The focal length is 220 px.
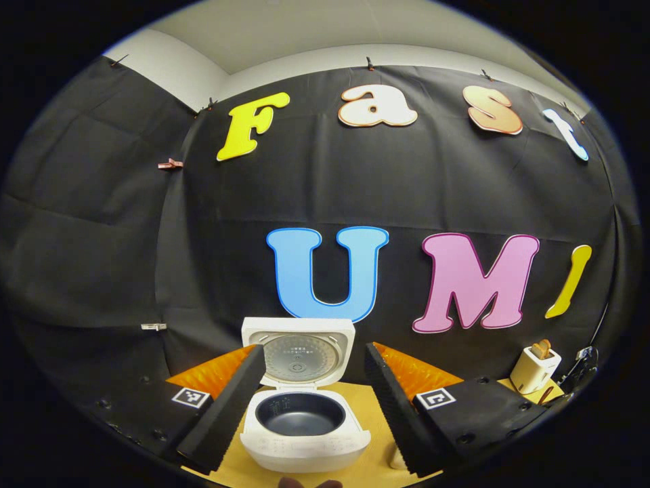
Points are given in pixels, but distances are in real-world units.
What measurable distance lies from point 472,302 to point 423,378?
50.5 cm

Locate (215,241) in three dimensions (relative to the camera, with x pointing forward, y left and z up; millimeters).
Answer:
(681, 377, 11)

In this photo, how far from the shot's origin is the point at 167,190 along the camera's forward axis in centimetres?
69.9

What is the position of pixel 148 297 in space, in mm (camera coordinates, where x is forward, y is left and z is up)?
(582, 650, -222)

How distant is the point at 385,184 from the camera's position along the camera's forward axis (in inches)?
20.26

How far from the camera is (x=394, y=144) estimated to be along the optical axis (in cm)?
50.5

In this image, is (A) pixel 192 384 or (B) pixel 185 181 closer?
(A) pixel 192 384

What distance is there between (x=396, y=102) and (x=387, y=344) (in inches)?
31.96

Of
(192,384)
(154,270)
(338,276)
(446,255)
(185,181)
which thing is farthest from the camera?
(185,181)

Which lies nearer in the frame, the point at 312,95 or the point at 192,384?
the point at 192,384

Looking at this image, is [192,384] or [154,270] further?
[154,270]

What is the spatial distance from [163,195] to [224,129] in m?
0.393

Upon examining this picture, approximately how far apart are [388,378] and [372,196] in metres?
0.493

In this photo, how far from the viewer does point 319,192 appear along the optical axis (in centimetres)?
56.6

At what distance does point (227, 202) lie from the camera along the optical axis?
2.160 ft

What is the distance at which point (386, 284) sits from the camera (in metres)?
0.526

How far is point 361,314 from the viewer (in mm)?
546

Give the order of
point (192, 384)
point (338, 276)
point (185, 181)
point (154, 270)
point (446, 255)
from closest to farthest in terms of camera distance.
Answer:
point (192, 384) → point (446, 255) → point (338, 276) → point (154, 270) → point (185, 181)

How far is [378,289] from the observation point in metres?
0.533

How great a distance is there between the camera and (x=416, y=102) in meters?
0.476

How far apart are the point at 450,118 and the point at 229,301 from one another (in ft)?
3.214

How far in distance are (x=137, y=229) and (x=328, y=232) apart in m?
0.693

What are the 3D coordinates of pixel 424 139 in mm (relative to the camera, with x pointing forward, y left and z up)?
(476, -271, 317)
